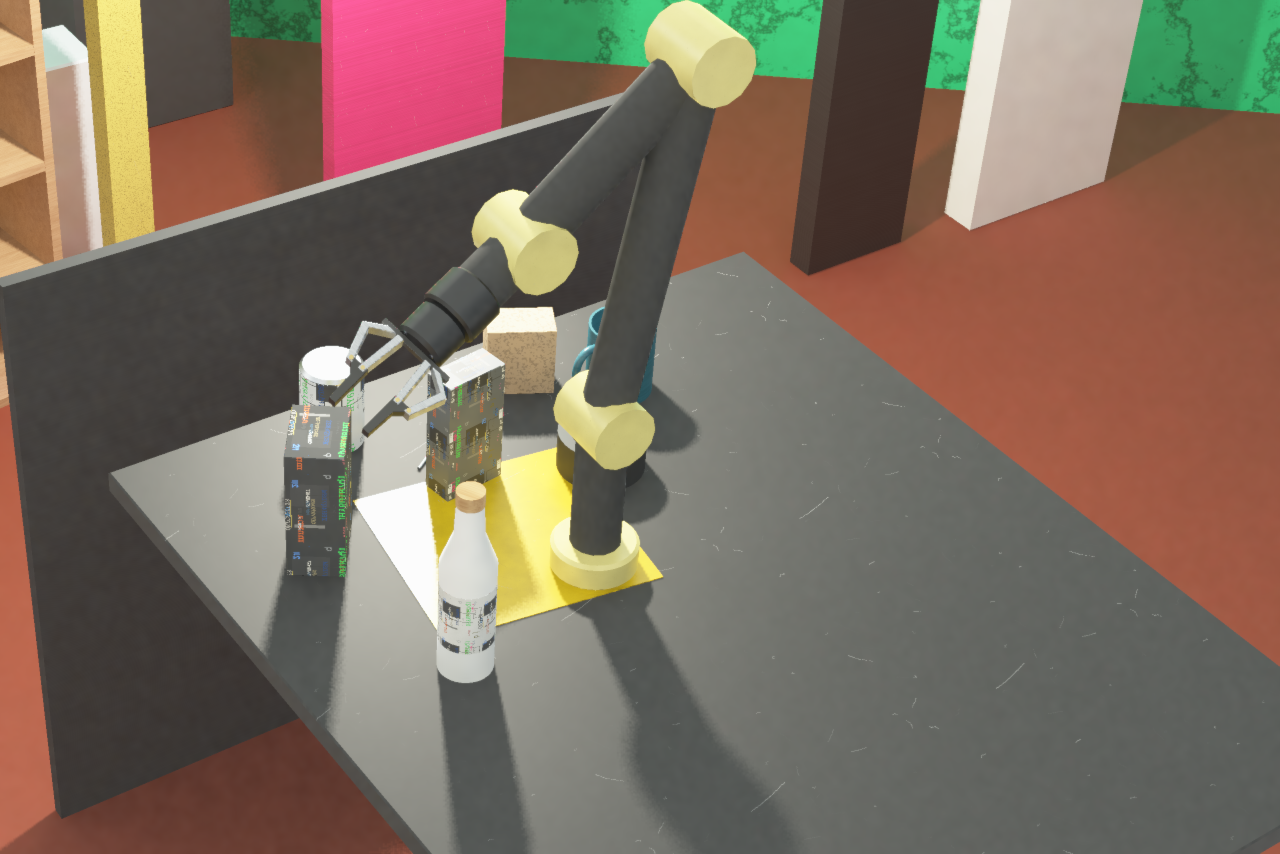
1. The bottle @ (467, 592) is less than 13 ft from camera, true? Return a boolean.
true
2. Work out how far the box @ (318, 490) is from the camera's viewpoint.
about 8 ft
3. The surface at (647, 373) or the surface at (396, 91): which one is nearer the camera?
the surface at (647, 373)
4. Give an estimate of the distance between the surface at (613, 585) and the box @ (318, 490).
about 1 ft
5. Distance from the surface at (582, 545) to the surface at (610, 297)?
about 1 ft
